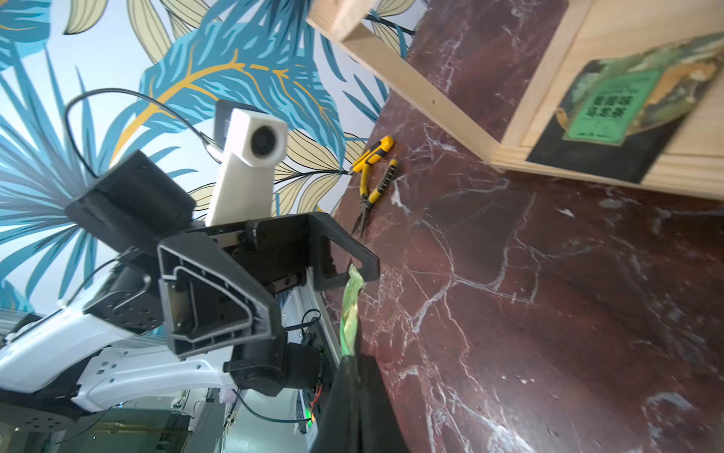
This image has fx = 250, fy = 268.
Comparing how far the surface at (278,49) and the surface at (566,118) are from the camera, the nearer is the surface at (566,118).
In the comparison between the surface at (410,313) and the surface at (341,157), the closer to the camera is the surface at (410,313).
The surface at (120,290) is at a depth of 0.23 m.
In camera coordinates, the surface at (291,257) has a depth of 0.22 m.
